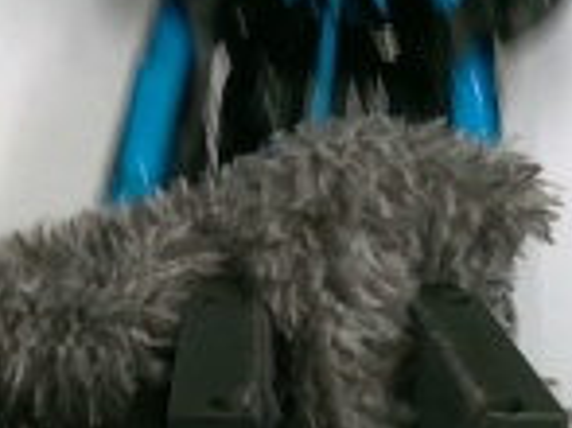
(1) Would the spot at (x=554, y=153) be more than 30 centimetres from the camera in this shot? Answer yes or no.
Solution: No.
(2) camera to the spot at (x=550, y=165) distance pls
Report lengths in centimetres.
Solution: 17 centimetres.
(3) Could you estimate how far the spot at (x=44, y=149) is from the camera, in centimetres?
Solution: 16 centimetres.
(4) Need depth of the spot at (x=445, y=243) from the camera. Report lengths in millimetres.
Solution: 95 millimetres.
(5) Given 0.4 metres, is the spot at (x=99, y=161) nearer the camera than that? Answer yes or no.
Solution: Yes.
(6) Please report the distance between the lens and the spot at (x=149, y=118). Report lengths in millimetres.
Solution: 141 millimetres.
